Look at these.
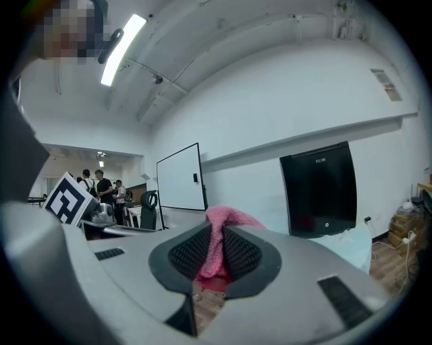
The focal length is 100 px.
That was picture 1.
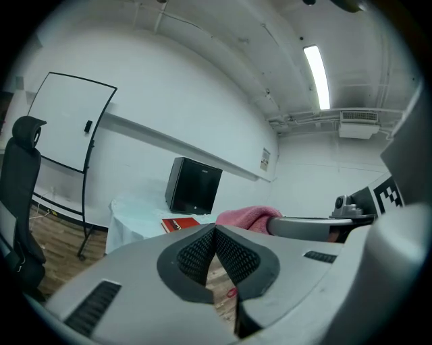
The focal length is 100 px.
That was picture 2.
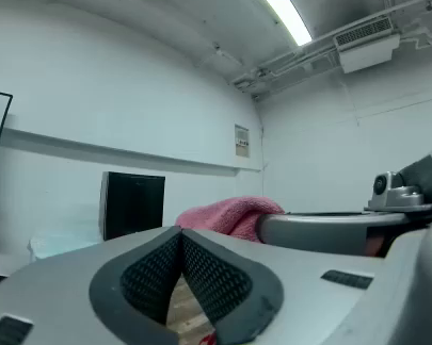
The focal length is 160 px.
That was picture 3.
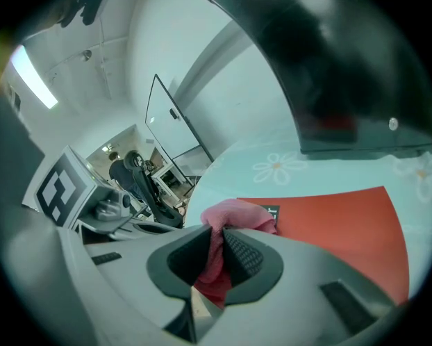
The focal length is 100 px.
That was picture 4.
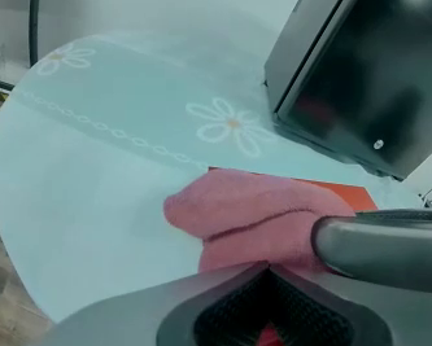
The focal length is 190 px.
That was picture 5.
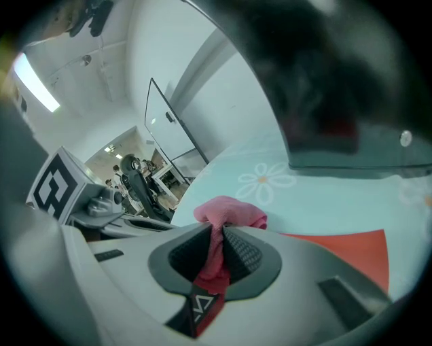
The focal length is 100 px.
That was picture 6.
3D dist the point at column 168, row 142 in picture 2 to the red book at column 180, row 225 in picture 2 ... 1.07 m
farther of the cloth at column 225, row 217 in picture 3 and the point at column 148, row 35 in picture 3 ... The point at column 148, row 35 in picture 3
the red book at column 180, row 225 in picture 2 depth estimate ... 0.57 m
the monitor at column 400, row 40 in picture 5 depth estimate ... 0.17 m
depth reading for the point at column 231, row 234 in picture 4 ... 0.09 m
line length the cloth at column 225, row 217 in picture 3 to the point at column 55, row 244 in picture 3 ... 1.11 m
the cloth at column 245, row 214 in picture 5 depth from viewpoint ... 0.12 m
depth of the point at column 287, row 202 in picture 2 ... 2.38 m
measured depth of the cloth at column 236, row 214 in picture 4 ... 0.11 m
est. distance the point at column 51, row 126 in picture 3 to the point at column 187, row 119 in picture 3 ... 1.49 m
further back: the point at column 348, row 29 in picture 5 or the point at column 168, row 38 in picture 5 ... The point at column 168, row 38 in picture 5
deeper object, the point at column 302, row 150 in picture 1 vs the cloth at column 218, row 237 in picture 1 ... The point at column 302, row 150 in picture 1
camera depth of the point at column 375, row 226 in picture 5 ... 0.06 m
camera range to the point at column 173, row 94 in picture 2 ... 1.06 m
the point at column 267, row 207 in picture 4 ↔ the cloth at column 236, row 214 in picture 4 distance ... 0.07 m
